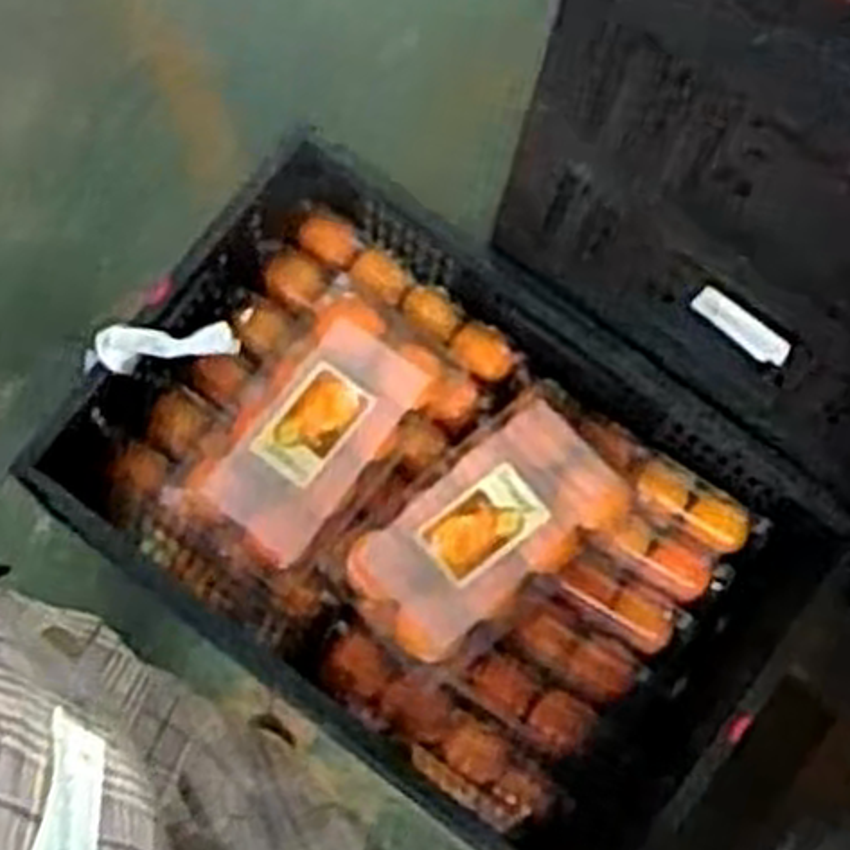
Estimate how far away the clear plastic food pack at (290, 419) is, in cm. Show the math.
Edges: (379, 337), (237, 526)
Physical size: about 19.3 cm
Apparent size = sqrt((379 - 237)^2 + (526 - 337)^2) = 236 px
Focal length: about 1440 px
Depth = focal length * physical size / apparent size = 1440 * 19.3 / 236 = 117.8 cm
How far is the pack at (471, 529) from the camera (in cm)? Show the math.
Edges: (374, 631), (590, 445)
Physical size: about 22.6 cm
Apparent size = sqrt((590 - 374)^2 + (631 - 445)^2) = 285 px
Depth = focal length * physical size / apparent size = 1440 * 22.6 / 285 = 114.2 cm
